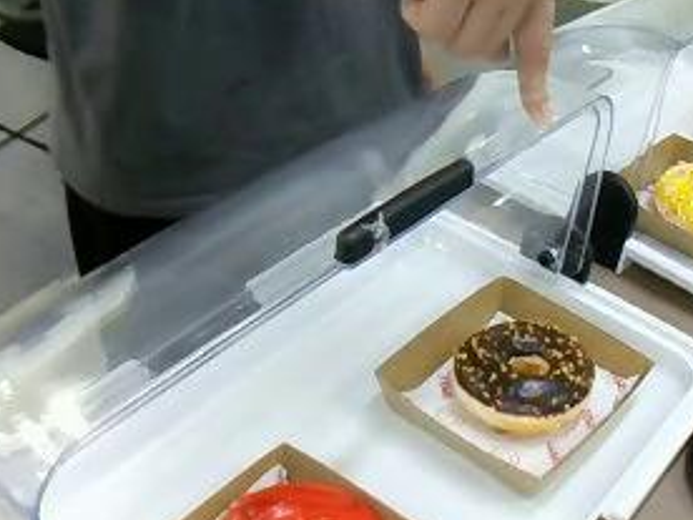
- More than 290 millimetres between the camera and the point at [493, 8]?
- Yep.
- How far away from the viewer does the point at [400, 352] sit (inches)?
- It's roughly 22.5 inches from the lens.
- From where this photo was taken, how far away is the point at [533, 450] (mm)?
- It's about 549 millimetres away.
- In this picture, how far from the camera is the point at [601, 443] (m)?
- 0.552 metres, roughly.
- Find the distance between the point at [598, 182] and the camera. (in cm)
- About 61.3 centimetres from the camera.
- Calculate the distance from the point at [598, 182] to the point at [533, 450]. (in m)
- The distance is about 0.194 metres.
